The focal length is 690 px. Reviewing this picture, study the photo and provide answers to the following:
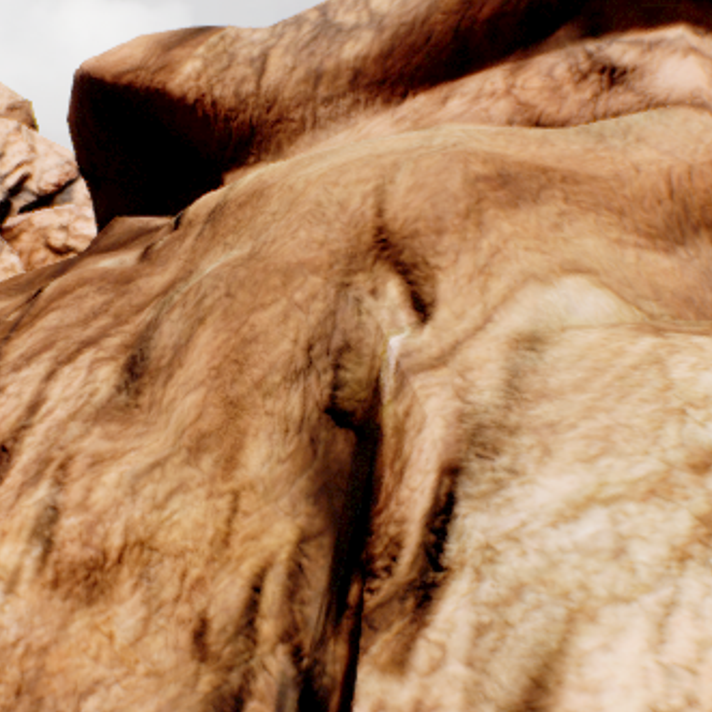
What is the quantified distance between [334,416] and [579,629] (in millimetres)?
1826

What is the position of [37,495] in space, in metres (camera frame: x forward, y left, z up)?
(3.95, 1.95, -0.85)

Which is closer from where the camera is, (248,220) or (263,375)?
(263,375)

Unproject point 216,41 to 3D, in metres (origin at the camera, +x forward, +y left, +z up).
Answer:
(6.38, 1.37, 3.04)

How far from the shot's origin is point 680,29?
633 cm

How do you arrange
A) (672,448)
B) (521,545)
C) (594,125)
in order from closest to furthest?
(521,545) < (672,448) < (594,125)

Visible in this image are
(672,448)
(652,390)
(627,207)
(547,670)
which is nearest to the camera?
(547,670)

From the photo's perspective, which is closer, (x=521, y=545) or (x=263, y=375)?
(x=521, y=545)

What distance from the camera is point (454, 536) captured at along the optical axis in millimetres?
3013

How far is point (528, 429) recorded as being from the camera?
338 centimetres

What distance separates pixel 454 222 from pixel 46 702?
373 centimetres

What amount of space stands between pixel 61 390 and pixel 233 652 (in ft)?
6.76

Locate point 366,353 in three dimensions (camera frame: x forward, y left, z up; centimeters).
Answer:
(414, -3, 2)

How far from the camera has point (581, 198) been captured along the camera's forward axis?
4.89 m

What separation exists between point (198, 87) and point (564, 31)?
328 cm

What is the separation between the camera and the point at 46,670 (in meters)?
3.82

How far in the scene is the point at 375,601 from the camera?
307 cm

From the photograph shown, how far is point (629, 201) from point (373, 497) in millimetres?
2927

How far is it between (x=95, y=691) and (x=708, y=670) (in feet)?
9.95

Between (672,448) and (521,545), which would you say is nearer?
(521,545)

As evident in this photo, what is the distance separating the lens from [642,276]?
15.5ft

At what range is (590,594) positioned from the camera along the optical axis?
269 cm

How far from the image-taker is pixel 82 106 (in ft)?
24.9
